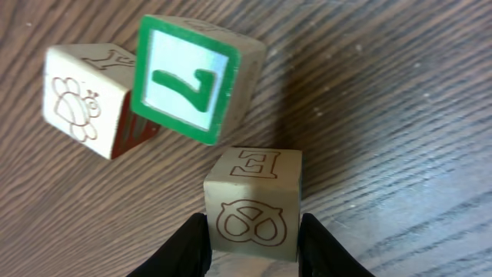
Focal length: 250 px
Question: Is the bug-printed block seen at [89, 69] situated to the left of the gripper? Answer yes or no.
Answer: yes

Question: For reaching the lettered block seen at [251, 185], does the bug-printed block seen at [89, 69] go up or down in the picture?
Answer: down

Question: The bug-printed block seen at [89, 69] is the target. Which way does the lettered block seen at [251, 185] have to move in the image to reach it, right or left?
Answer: left

